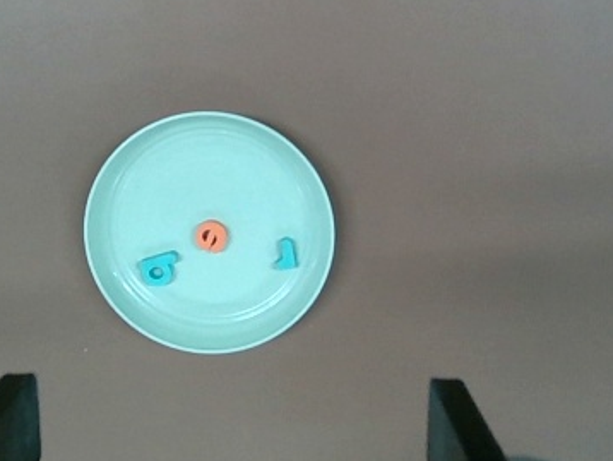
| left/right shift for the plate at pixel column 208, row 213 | Left 5 cm. |
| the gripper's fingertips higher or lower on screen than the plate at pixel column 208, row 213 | Lower. |
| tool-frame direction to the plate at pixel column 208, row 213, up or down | Down. |
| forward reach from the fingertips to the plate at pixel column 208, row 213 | 38 cm. |
